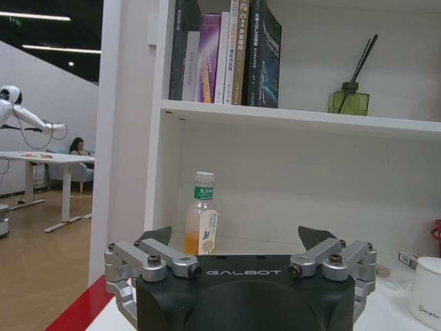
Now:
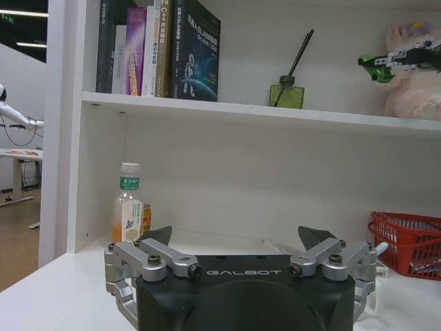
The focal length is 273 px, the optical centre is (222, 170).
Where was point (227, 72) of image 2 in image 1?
[287, 78]
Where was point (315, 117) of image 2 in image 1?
[403, 126]
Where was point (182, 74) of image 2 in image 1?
[259, 82]
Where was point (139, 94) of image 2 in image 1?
[212, 102]
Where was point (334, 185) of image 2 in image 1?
[395, 192]
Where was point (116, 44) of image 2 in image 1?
[187, 50]
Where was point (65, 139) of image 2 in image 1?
[118, 146]
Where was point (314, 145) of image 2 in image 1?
[375, 152]
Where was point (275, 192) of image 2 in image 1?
[335, 199]
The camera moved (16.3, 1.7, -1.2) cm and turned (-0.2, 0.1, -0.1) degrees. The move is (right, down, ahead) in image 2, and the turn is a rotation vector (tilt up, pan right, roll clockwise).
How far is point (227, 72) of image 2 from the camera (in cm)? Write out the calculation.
Same point in image 1: (287, 78)
Lens distortion: small
Corrected for the turn = (287, 78) rotated by (0.2, -0.1, 0.1) degrees = (287, 77)
Disparity in x = 287 - 227 = 60 px
Pixels from centre = 287 - 222 = 65 px
Depth = (focal length * move right - pixels from centre * move ahead) / disparity = (273 * 16.3 - 65 * (-1.2)) / 60 = (4449.9 - (-78)) / 60 = 4527.9 / 60 = 75.5 cm
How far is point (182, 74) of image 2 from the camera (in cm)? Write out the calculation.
Same point in image 1: (259, 82)
Lens distortion: small
Corrected for the turn = (259, 82) rotated by (0.2, -0.1, 0.1) degrees = (259, 81)
Disparity in x = 259 - 182 = 77 px
Pixels from centre = 259 - 222 = 37 px
Depth = (focal length * move right - pixels from centre * move ahead) / disparity = (273 * 16.3 - 37 * (-1.2)) / 77 = (4449.9 - (-44.4)) / 77 = 4494.3 / 77 = 58.4 cm
